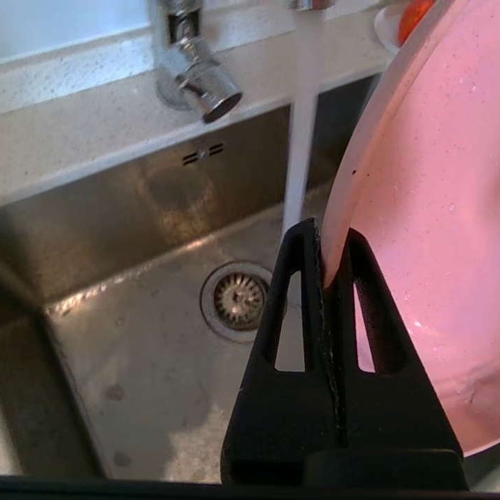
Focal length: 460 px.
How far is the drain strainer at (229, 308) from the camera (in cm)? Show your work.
Actual size: about 11.4 cm
Endpoints: (222, 335), (244, 261)
Size in the image = sqrt((244 - 222)^2 + (335 - 261)^2) = 77 px
Depth = focal length * actual size / size in the image = 460 * 11.4 / 77 = 68.1 cm
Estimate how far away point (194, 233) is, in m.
0.66
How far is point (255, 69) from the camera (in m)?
0.52
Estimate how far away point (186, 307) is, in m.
0.64
